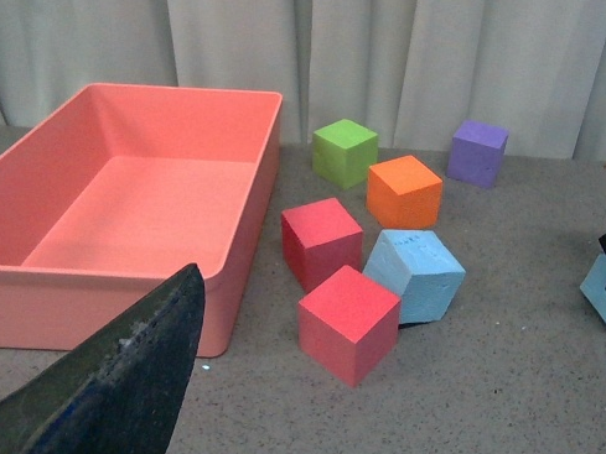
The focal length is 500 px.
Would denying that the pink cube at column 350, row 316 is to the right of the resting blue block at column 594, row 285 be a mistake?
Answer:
No
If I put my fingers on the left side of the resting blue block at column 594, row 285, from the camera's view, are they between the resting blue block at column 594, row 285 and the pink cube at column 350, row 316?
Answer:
Yes
